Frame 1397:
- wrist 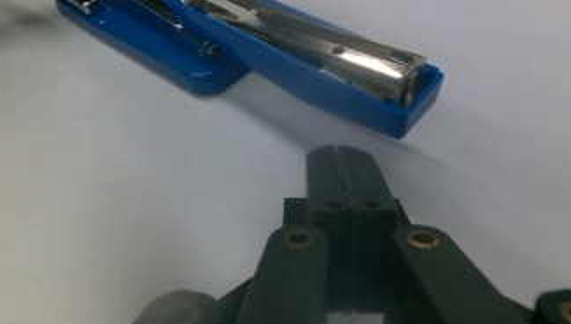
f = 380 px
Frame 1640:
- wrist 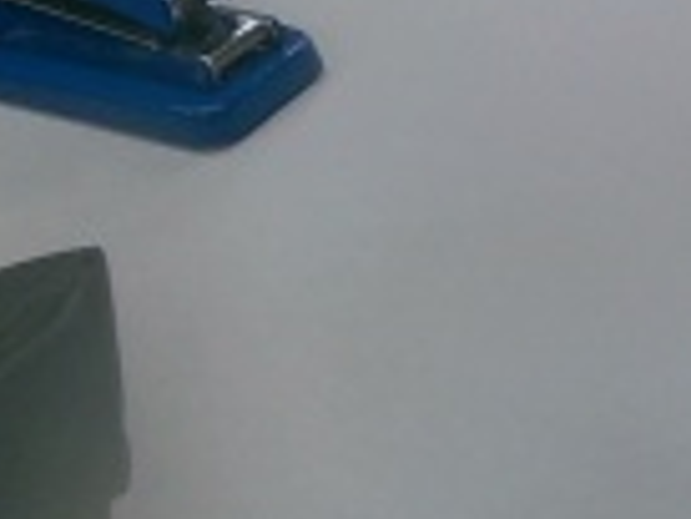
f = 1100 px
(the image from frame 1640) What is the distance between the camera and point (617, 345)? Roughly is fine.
209 millimetres or so.
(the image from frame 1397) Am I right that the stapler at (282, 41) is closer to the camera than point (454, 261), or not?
no
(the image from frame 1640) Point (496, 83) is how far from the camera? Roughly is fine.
It's 290 millimetres away.
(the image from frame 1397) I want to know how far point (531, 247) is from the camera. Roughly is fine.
The camera is 114 millimetres from point (531, 247).
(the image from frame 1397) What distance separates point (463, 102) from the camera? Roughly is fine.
Around 151 millimetres.
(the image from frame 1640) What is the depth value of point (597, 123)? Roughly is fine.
268 millimetres from the camera.
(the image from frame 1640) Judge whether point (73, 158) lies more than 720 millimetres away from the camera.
no
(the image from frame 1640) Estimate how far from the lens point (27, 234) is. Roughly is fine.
267 millimetres from the camera.
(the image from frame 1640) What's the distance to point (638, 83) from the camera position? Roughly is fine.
I'd say 280 millimetres.
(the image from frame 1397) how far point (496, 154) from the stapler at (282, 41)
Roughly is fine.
Just about 87 millimetres.
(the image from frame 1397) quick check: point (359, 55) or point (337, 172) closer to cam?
Point (337, 172) is closest.
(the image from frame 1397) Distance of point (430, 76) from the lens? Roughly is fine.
Depth: 114 millimetres.
